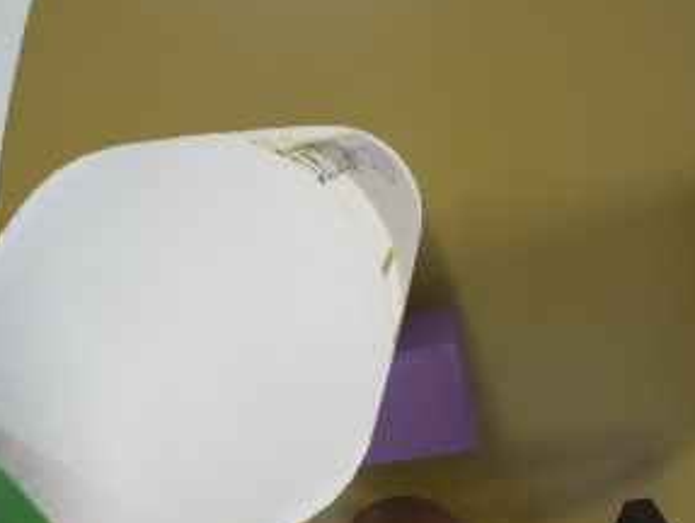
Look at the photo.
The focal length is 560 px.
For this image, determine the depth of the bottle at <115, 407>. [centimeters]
Around 3.6 cm.

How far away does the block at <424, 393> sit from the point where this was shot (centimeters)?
Around 14.6 cm.

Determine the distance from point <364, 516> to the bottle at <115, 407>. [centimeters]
Around 17.6 cm.

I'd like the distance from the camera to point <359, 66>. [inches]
Around 6.3 in.

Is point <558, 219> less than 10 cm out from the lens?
No.

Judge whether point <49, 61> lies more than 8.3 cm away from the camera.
Yes.

